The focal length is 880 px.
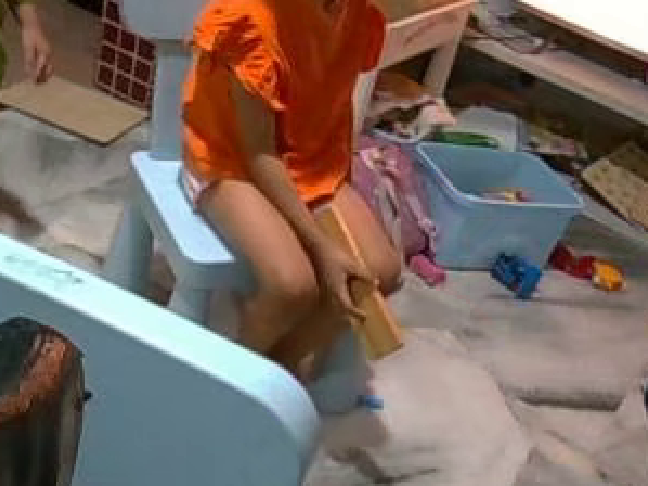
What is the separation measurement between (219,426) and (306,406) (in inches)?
1.49

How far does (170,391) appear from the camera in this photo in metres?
0.354

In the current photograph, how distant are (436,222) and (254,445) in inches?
56.01

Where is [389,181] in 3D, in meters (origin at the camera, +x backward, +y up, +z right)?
(-1.693, 0.114, 0.124)

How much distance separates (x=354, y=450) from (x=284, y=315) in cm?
30.4

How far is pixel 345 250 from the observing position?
1117 millimetres

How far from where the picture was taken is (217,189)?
44.24 inches

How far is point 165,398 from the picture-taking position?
0.355 meters

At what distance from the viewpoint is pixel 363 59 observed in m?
1.204

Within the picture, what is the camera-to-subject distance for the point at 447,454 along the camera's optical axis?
133.8 centimetres

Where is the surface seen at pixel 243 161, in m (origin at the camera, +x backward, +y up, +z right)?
(-1.130, 0.102, -0.103)

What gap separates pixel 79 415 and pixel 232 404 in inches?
9.91

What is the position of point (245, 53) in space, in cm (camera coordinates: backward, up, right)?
(-106.1, 22.4, -9.3)

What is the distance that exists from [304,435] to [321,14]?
0.833 meters

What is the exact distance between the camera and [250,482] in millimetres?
357

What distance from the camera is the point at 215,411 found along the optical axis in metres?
0.351

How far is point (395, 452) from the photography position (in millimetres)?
1310
